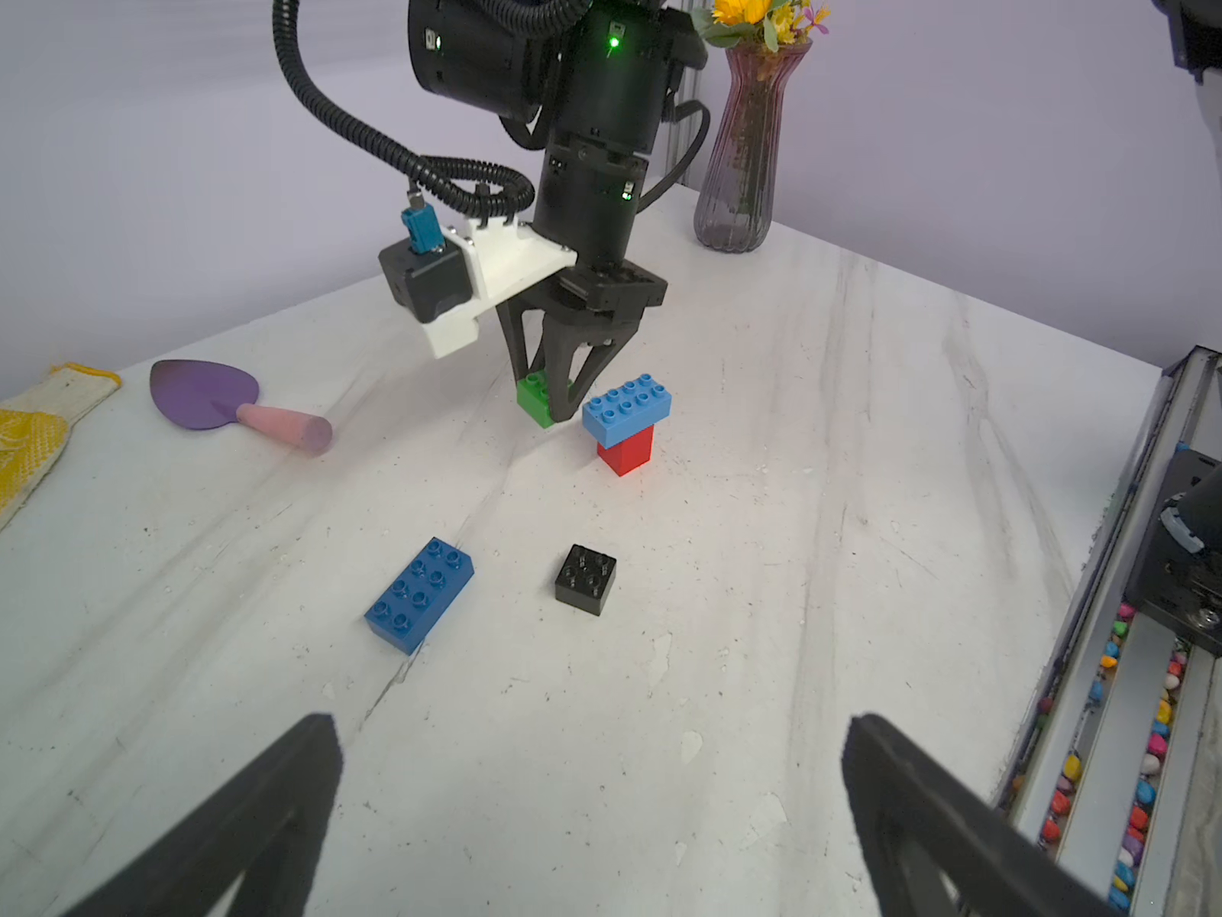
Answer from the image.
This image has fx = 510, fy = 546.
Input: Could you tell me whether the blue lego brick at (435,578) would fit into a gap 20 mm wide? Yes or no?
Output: No.
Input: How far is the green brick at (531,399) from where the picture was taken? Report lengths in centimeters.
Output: 35.7
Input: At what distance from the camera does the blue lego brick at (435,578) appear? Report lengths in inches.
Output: 13.1
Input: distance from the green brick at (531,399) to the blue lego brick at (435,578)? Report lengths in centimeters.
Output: 12.7
